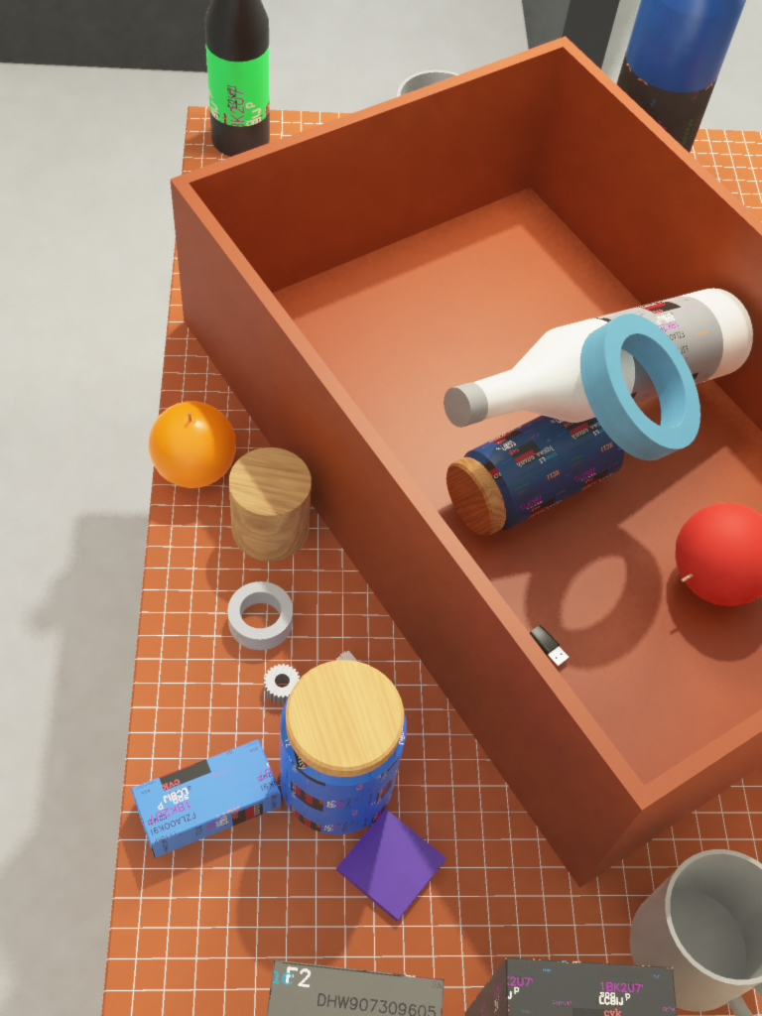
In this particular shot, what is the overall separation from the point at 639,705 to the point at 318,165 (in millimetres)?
522

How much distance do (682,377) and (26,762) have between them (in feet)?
3.219

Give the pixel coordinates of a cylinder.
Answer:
(270,503)

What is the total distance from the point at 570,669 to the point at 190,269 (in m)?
0.457

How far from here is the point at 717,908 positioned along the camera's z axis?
837 millimetres

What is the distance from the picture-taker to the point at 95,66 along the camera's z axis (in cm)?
220.1

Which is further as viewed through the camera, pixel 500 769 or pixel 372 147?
pixel 372 147

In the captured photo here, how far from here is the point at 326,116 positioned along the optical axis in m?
1.259

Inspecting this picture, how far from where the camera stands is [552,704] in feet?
2.445

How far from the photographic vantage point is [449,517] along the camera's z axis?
3.270ft

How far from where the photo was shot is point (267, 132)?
1.212 meters

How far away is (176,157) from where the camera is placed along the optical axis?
2090 millimetres

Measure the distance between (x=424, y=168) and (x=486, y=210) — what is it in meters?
0.117

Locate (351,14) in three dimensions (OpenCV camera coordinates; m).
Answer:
(-0.058, -0.970, 2.343)

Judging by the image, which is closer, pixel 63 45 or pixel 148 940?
pixel 148 940

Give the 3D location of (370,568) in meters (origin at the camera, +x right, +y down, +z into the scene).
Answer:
(-0.008, 0.047, 0.936)

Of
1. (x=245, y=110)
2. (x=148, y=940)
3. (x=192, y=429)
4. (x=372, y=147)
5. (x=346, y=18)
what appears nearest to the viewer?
(x=148, y=940)

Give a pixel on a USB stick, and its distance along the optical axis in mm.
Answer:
(549, 646), 927 mm

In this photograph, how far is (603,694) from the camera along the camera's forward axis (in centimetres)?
92.0
